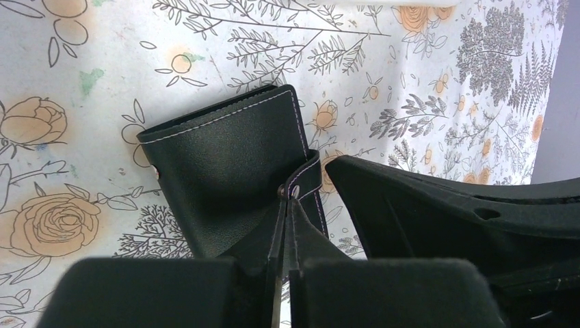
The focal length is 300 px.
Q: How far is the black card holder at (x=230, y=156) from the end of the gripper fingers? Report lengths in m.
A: 0.038
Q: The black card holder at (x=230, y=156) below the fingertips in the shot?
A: no
